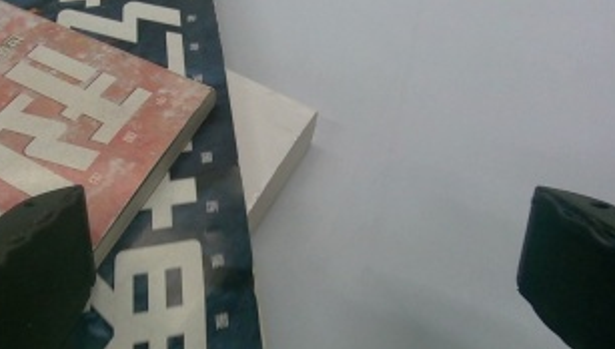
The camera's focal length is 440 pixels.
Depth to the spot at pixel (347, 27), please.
0.178m
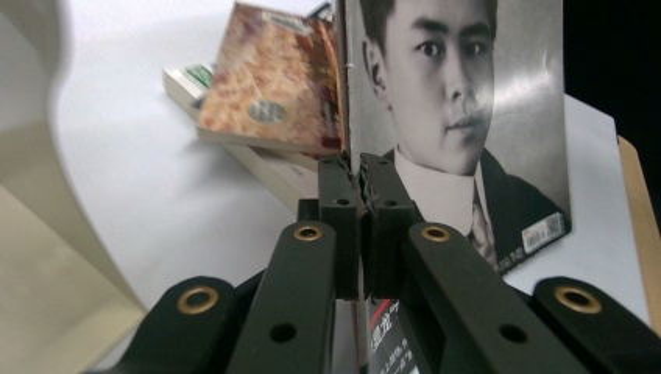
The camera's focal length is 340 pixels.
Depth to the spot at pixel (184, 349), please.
0.049m
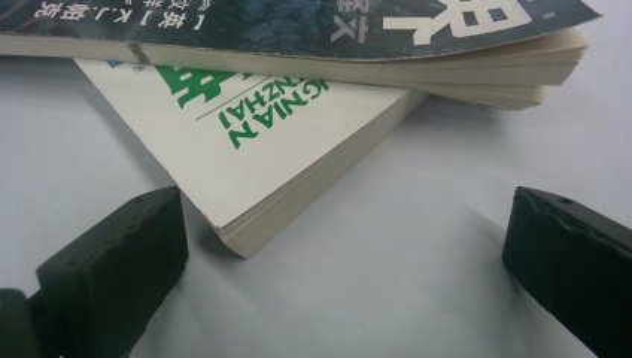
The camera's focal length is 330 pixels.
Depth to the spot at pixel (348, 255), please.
0.095m
